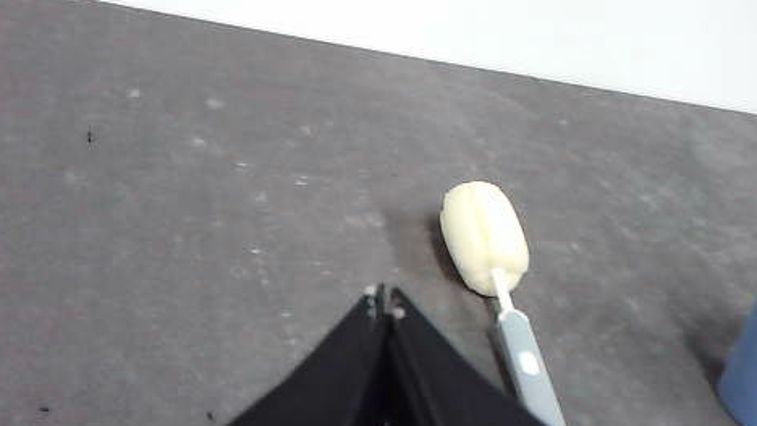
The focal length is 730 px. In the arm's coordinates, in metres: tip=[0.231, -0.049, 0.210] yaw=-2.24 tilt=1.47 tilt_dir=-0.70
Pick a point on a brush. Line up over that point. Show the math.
Brush: pixel (489, 245)
Where the gripper would land: below the picture
Gap right in the picture ≈ 0.115 m
Gap up in the picture ≈ 0.299 m
Picture right, in the arm's axes = (cos(yaw), sin(yaw)) = (cos(-2.24), sin(-2.24)) = (-0.620, -0.784)
Picture up, in the arm's axes = (-sin(yaw), cos(yaw)) = (0.784, -0.620)
Move = gap right × picture right + gap up × picture up = 0.115 × (-0.620, -0.784) + 0.299 × (0.784, -0.620) = (0.163, -0.276) m
Target = tip + move = (0.231, -0.049) + (0.163, -0.276) = (0.394, -0.325) m
Length of the move = √(0.163² + (-0.276)²) = 0.321 m
Lined up before moving (within 0.02 m)? 0.321 ≥ 0.02, so no
